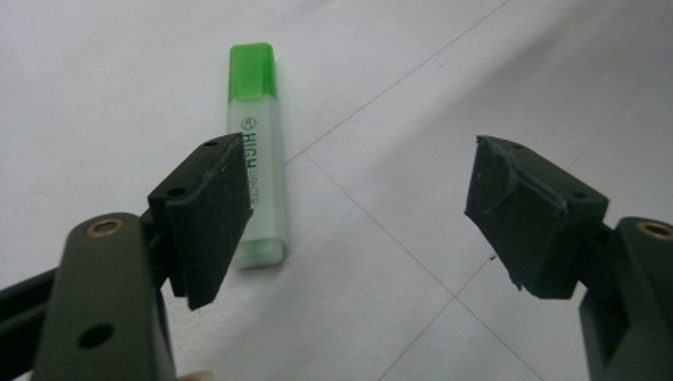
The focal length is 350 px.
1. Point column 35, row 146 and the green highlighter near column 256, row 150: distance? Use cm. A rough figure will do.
12 centimeters.
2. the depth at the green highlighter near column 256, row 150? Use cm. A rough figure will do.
15 centimeters.
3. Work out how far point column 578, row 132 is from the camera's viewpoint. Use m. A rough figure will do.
0.17 meters.
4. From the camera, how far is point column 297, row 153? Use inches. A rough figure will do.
7 inches.
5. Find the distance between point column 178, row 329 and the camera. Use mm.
129 millimeters.
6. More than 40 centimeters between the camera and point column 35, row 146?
No.
